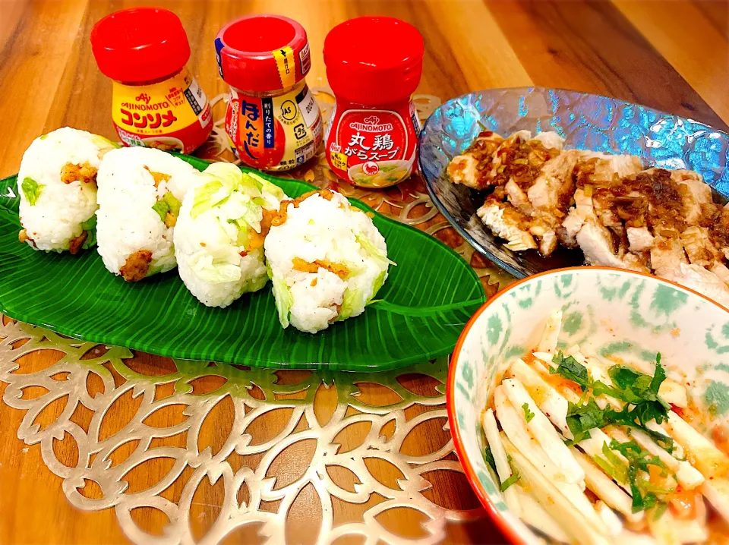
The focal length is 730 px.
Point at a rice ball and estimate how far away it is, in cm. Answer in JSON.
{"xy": [225, 234], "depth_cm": 31.0}
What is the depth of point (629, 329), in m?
0.28
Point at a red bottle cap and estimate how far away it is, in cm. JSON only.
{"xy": [140, 44], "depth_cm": 37.4}
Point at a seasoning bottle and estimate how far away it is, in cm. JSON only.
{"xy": [373, 100], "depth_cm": 35.6}
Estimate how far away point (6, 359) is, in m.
0.32
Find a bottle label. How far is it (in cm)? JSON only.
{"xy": [162, 114], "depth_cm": 38.7}
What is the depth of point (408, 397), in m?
0.31
